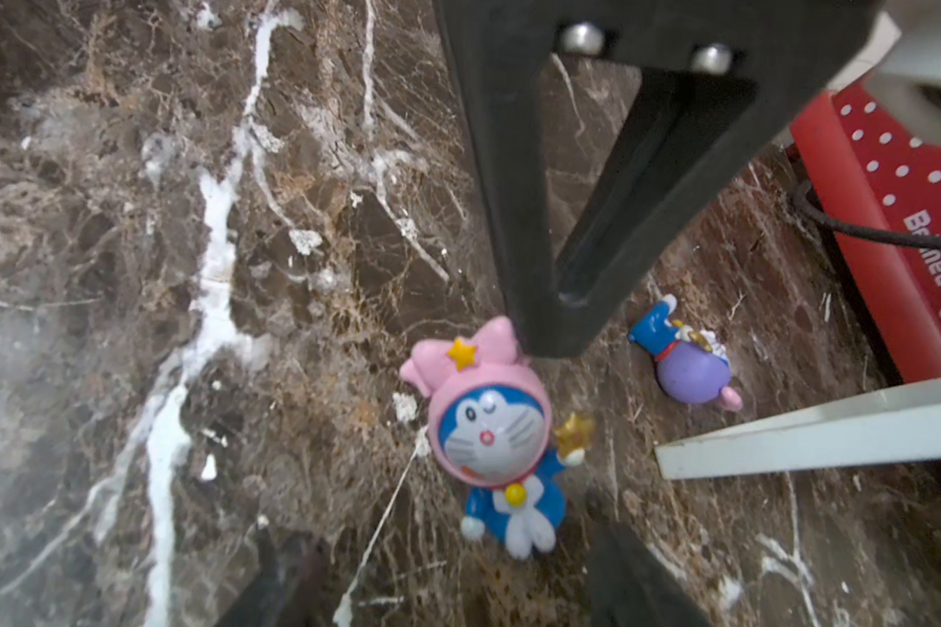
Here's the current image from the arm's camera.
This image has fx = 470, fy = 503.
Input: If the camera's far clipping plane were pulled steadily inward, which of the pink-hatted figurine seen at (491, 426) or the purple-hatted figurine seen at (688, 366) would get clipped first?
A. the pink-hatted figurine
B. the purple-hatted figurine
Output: B
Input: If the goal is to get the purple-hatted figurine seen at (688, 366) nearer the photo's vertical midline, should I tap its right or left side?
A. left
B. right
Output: B
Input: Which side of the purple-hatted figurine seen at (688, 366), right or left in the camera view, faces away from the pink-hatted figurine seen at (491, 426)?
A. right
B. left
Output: A
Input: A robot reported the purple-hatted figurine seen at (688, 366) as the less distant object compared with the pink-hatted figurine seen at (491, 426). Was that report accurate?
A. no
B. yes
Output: A
